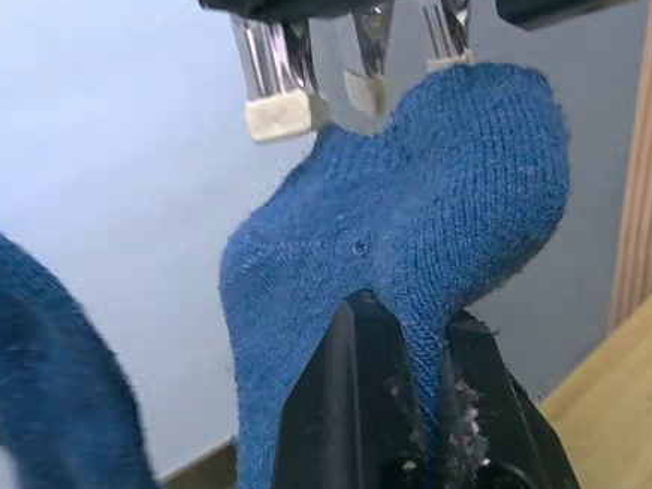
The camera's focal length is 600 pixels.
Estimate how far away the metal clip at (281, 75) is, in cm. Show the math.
Actual span: about 2.8 cm
Endpoints: (274, 24), (291, 137)
Span in pixels = sqrt((291 - 274)^2 + (137 - 24)^2) = 114 px
Depth = focal length * actual span / span in pixels = 600 * 2.8 / 114 = 14.7 cm
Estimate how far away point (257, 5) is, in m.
0.126
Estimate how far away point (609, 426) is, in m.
0.333
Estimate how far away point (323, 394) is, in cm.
7.0
